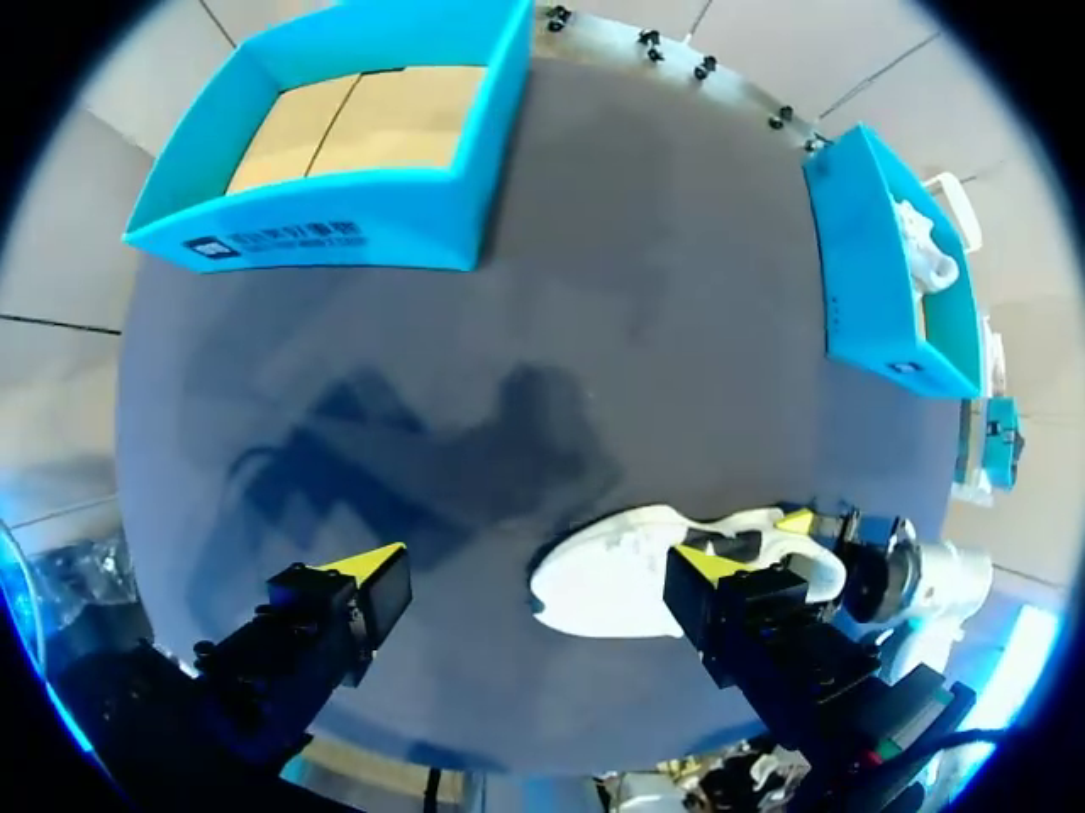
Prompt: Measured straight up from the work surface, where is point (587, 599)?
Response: About 2.4 in

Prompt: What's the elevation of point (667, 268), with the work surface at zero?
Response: About 0.0 in

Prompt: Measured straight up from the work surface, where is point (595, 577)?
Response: About 2.4 in

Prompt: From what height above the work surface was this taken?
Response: About 11.8 in

